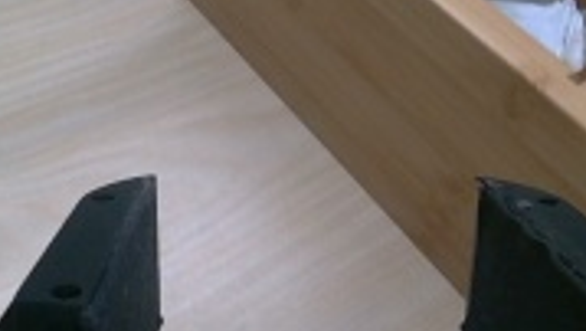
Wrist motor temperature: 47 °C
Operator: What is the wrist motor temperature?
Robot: The wrist motor temperature is 47 °C.
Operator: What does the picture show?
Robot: Two dark gripper fingers are above a pale wood-grain surface, beside the brown wooden side of what looks like a box with something whitish inside.
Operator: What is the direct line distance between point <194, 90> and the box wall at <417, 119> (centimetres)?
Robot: ~8.7 centimeters
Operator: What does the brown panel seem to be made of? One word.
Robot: Wood
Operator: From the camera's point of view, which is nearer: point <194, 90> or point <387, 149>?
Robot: point <387, 149>
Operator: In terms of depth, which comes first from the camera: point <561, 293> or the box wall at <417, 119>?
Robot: point <561, 293>
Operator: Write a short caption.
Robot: A gripper reaches down beside a wooden box on a light tabletop.
